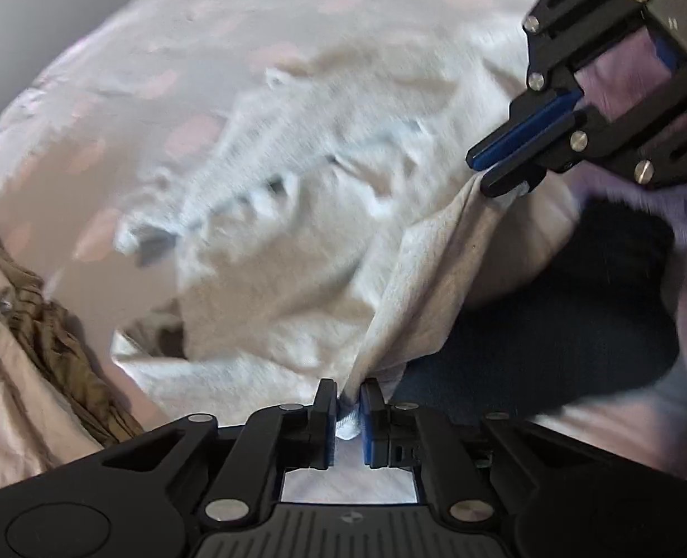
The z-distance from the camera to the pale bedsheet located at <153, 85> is 52.5 cm.
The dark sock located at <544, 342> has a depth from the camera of 21.3 cm.
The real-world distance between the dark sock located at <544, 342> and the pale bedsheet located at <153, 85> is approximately 59.9 cm.
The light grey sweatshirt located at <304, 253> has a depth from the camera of 29.7 cm.
